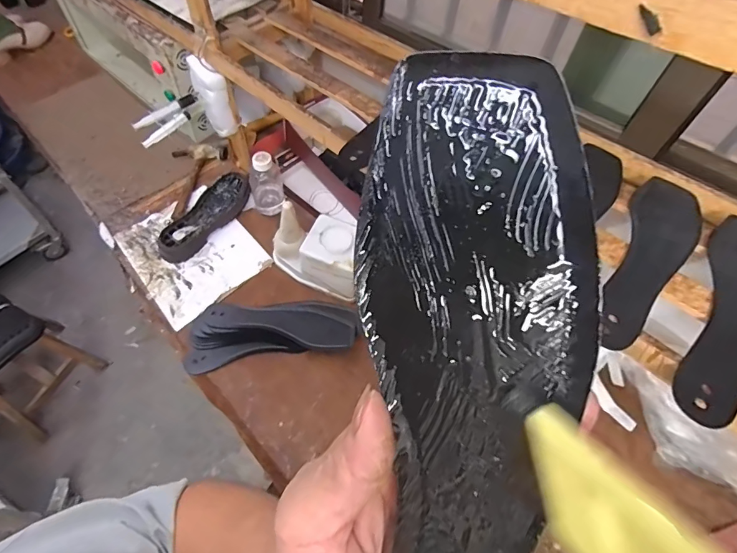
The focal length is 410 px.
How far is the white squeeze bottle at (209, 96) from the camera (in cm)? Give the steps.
Edge pixels: (191, 54), (230, 135)
Real size: about 19.0 cm
Apparent size = sqrt((230 - 191)^2 + (135 - 54)^2) = 90 px
Distance = focal length * real size / apparent size = 410 * 19.0 / 90 = 86.6 cm
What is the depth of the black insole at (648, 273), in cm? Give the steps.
Edge pixels: (673, 183), (621, 351)
Real size: about 19.9 cm
Apparent size = sqrt((673 - 621)^2 + (351 - 183)^2) = 176 px
Distance = focal length * real size / apparent size = 410 * 19.9 / 176 = 46.4 cm
